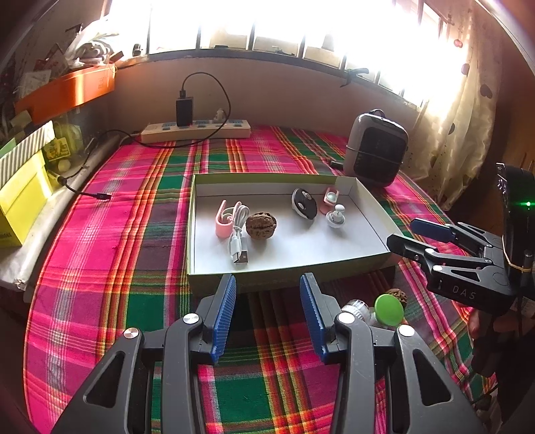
Horizontal move in the image needed to bring the shallow cardboard tray seen at (374, 217) to the pink clip: left.
Carrying the shallow cardboard tray seen at (374, 217) to the wrinkled walnut means a horizontal move to the left in the frame.
Which way the black oval remote moves to reach the white power strip, left or right in the image: left.
the depth move for the shallow cardboard tray seen at (374, 217) to reach the white power strip, relative to the camera, is farther
Since the pink case seen at (330, 197) won't move, the white power strip must go to the right in the image to meet it.
The vertical direction in the picture that takes the small white knob to the white power strip is up.
The side of the image the small white knob must move toward to reach the pink clip is the left.
